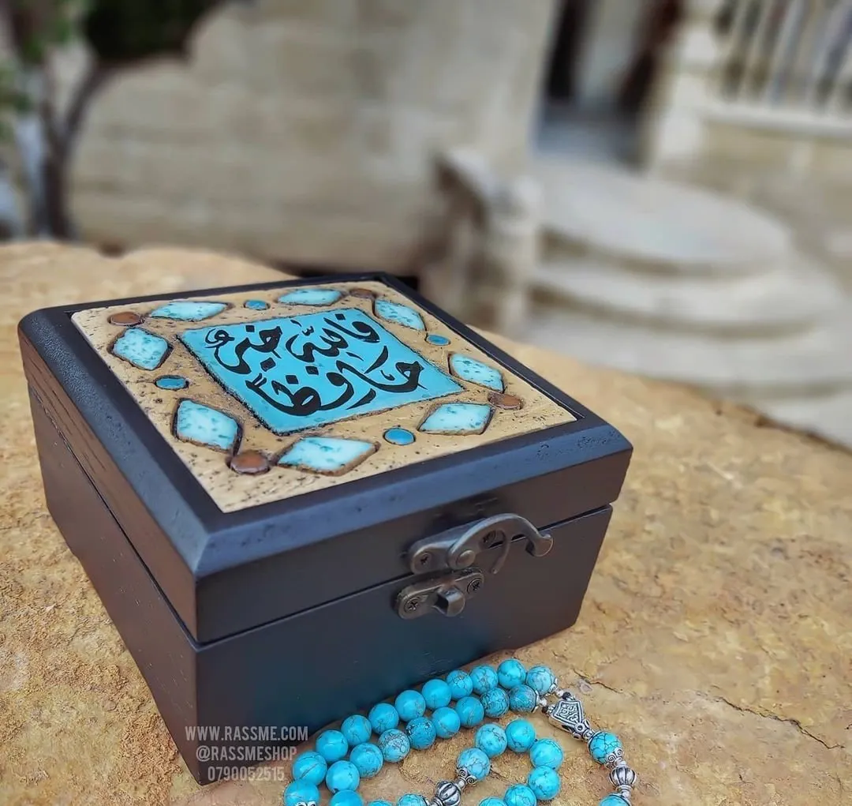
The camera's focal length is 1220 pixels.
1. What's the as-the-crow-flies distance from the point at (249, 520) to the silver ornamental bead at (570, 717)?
About 117mm
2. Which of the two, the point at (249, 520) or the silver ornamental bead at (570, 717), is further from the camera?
The silver ornamental bead at (570, 717)
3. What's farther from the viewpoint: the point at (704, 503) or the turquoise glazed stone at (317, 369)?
The point at (704, 503)
